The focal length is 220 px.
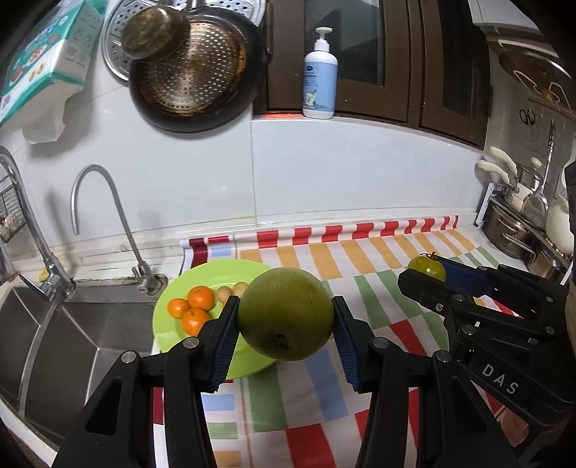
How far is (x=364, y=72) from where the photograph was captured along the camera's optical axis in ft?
1.152

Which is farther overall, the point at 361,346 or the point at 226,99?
the point at 226,99

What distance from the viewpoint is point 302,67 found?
327 mm

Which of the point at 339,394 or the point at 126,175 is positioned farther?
the point at 126,175

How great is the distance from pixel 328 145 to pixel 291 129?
7.5 cm

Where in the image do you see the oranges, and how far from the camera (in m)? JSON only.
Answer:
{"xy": [194, 302], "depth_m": 0.287}

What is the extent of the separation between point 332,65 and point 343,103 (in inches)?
4.35

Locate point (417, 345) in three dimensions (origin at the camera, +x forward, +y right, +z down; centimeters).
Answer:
(25.5, 19.2, 14.6)

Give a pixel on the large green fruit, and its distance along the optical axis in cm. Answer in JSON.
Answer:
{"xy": [286, 318], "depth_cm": 9.0}

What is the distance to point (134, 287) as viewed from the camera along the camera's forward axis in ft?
1.192

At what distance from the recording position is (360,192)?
43.7 centimetres

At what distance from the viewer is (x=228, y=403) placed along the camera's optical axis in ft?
0.657

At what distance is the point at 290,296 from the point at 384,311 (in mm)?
280

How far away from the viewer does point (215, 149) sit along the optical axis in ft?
1.110

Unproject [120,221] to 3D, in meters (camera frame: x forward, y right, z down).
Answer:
(0.369, -0.347, -0.050)

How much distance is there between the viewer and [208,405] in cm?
19.5

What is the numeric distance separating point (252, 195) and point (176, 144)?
0.565 ft

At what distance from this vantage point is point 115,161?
29.9 cm

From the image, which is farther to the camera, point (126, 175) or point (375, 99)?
point (375, 99)
